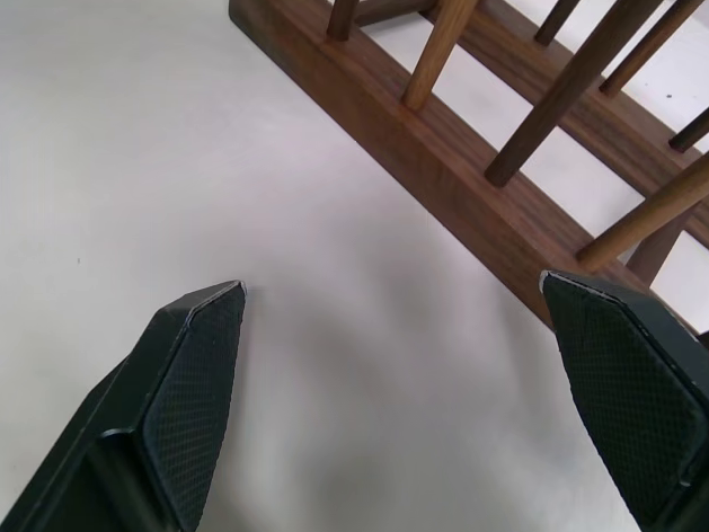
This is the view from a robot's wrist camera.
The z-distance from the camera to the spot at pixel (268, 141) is 0.15 m.
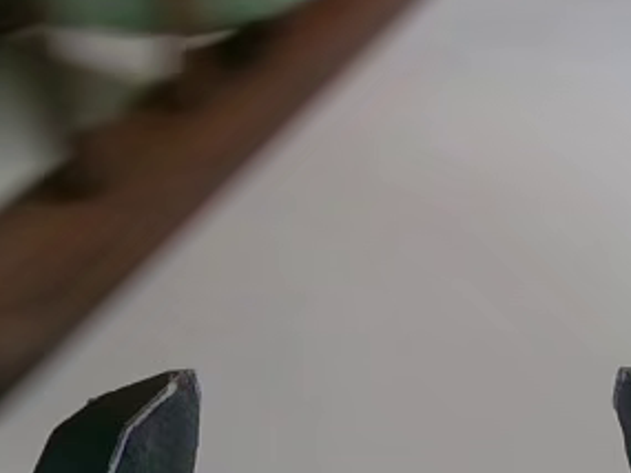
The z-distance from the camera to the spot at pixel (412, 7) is 0.27 m.
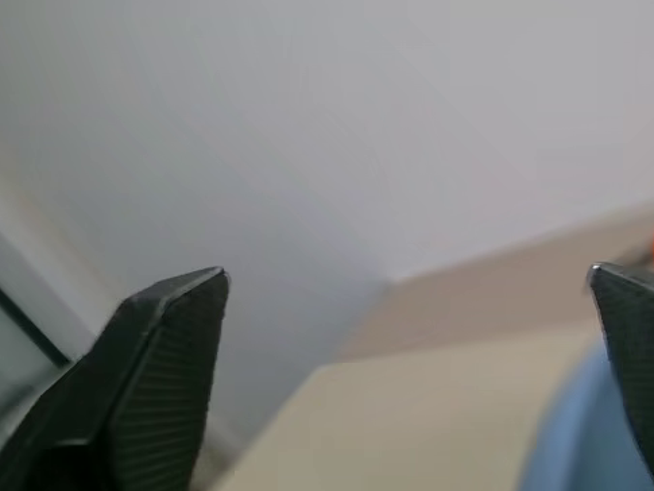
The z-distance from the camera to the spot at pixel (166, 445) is 0.07 m.
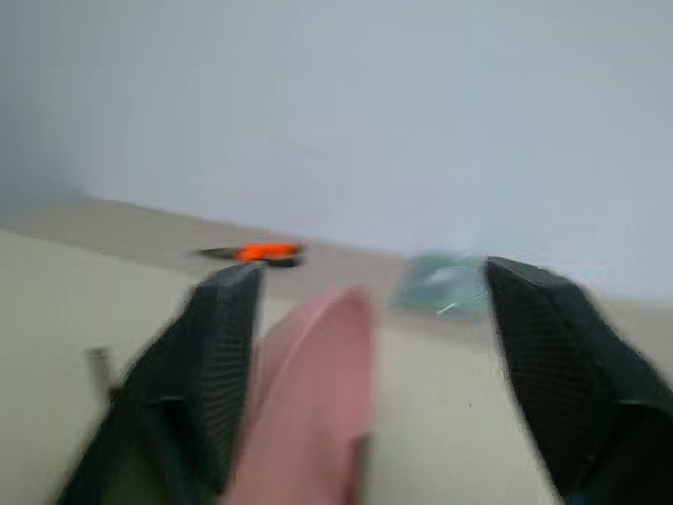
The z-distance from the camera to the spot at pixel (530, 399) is 0.08 m.
